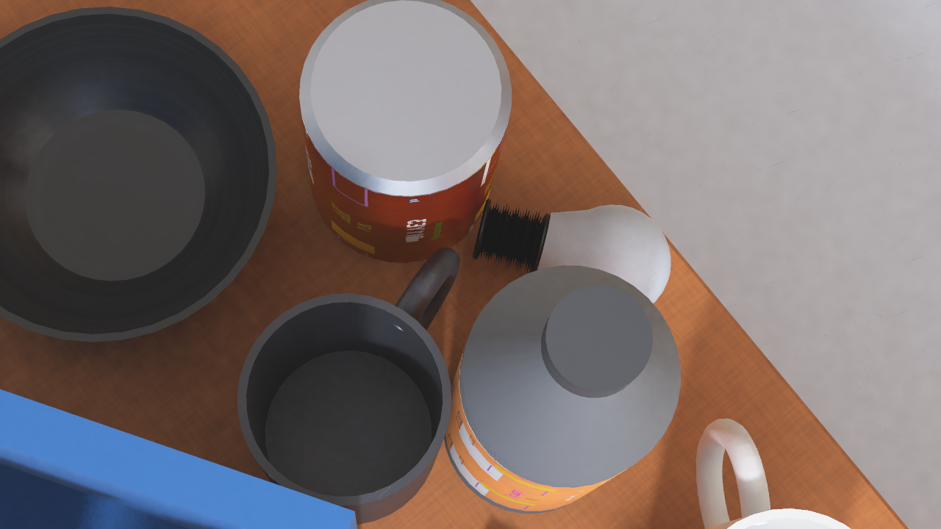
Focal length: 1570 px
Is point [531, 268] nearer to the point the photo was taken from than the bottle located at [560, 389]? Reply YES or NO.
NO
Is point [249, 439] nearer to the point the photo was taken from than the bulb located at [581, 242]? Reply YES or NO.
YES
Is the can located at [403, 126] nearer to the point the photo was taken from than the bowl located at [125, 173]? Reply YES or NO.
YES
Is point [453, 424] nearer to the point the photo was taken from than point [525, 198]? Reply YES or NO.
YES
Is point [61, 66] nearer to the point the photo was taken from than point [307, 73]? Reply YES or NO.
NO
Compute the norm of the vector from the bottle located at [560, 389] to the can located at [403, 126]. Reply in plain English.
About 12.8 cm.
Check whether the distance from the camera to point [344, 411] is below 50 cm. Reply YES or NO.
NO
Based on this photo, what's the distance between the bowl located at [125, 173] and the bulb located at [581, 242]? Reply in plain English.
18.8 cm
